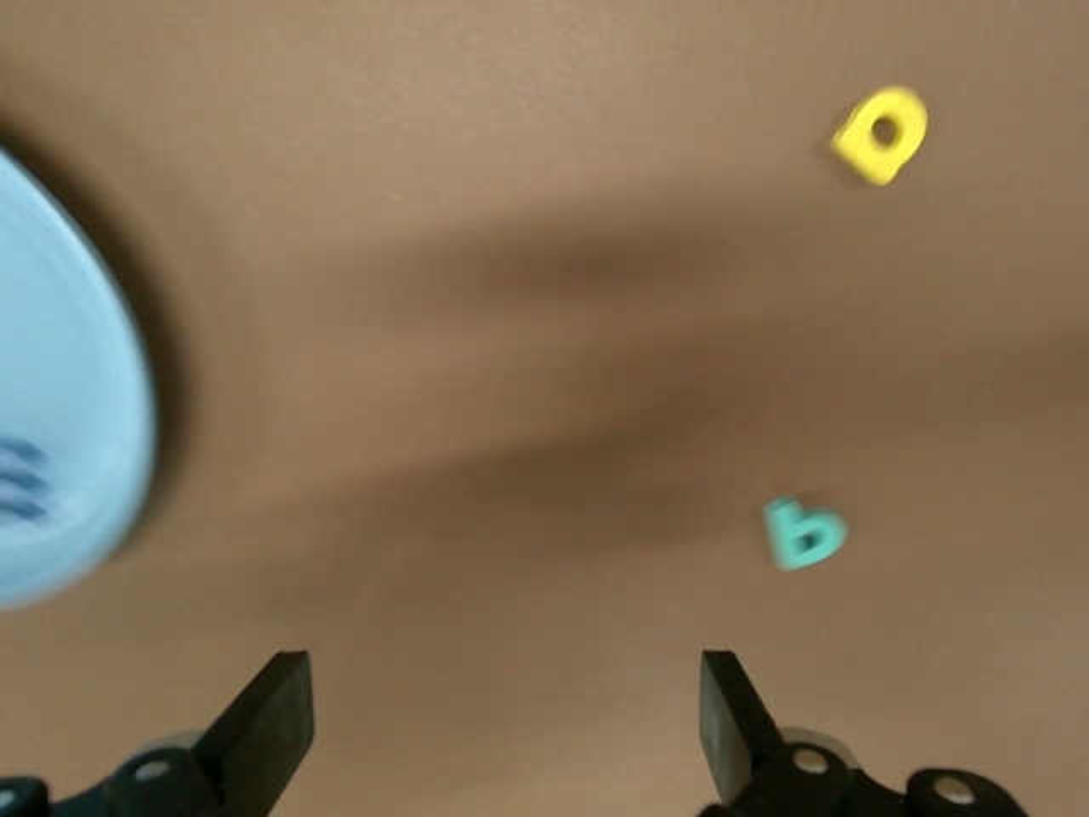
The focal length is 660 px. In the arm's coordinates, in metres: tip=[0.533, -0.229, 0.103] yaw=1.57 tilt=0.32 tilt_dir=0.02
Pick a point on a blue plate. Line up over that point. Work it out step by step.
Blue plate: pixel (77, 399)
Spot straight below the gripper: (520, 462)
Gap right in the image ≈ -0.163 m
Gap up in the image ≈ 0.035 m
Image right, in the arm's axes = (cos(yaw), sin(yaw)) = (cos(1.57), sin(1.57)) = (0.001, 1.000)
Image up, in the arm's axes = (-sin(yaw), cos(yaw)) = (-1.000, 0.001)
Move = gap right × image right + gap up × image up = -0.163 × (0.001, 1.000) + 0.035 × (-1.000, 0.001) = (-0.035, -0.163) m
Goal = tip + move = (0.533, -0.229) + (-0.035, -0.163) = (0.498, -0.392) m
Distance to move = √((-0.035)² + (-0.163)²) = 0.167 m
Lined up before the move (within 0.02 m)? 0.167 ≥ 0.02, so no
